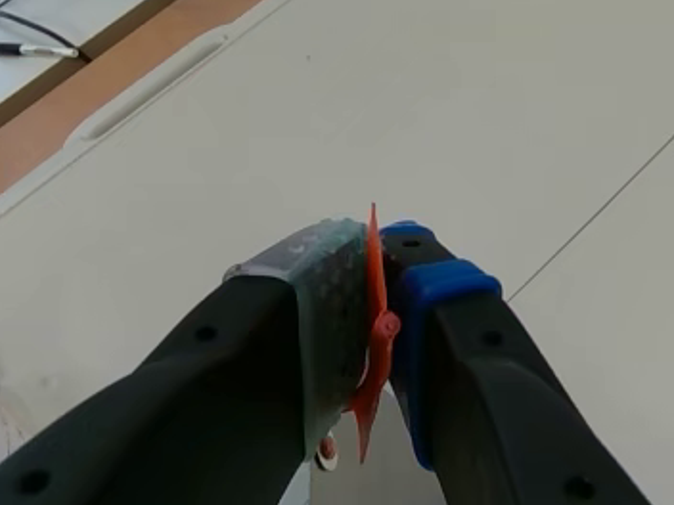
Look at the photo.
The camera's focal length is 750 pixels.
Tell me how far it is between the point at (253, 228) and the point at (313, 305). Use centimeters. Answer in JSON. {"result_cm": 26.4}
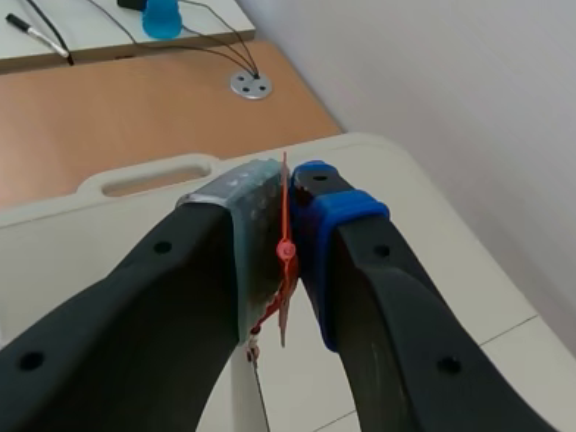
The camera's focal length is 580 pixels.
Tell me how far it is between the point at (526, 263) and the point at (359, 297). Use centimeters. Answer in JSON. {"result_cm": 70.4}
